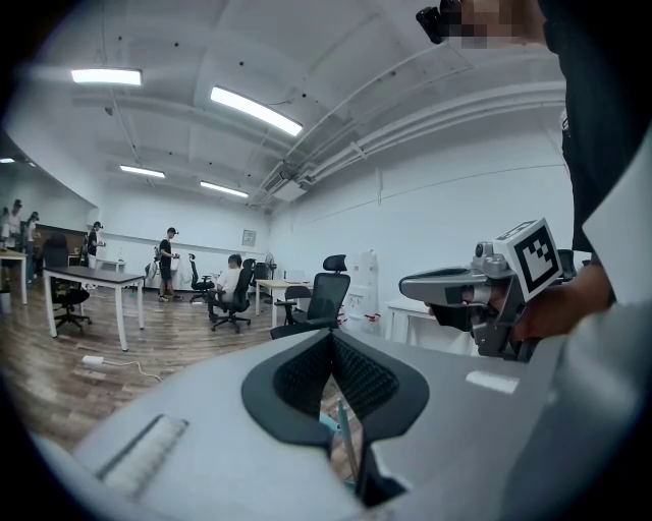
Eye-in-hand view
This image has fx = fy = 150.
Can you see whether the spot at pixel <379, 153> or the spot at pixel <192, 278> is farther from the camera? Tell me briefly. Answer: It would be the spot at pixel <192, 278>.
Find the depth of the spot at pixel <365, 269>. Tell me briefly. Answer: Roughly 6.7 feet.
Of the spot at pixel <447, 235> and the spot at pixel <361, 278>, which sits deeper in the scene? Tell me briefly. Answer: The spot at pixel <361, 278> is further away.
The spot at pixel <283, 258> — depth? Tell me briefly. Answer: The spot at pixel <283, 258> sits about 13.6 feet away.
How far back from the lens is the spot at pixel <227, 270>? Tell me briefly. Answer: Maybe 6.8 feet.
dist the spot at pixel <379, 153> to the spot at pixel <361, 278>? Tell me briefly. Answer: I'd say 6.9 feet.
